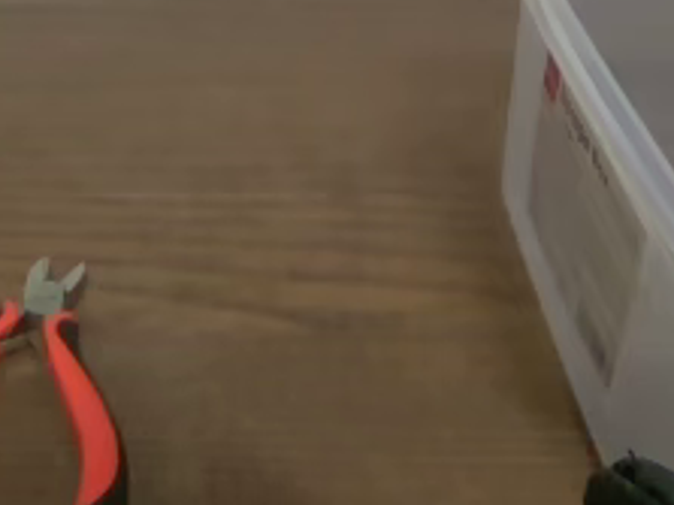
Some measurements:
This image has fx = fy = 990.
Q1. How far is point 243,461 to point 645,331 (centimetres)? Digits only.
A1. 10.7

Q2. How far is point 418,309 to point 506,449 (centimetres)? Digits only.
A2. 5.4

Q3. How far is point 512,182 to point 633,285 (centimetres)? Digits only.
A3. 11.0

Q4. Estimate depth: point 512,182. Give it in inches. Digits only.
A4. 13.6

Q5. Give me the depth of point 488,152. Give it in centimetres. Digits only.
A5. 39.2

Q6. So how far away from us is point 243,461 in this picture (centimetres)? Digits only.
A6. 27.6

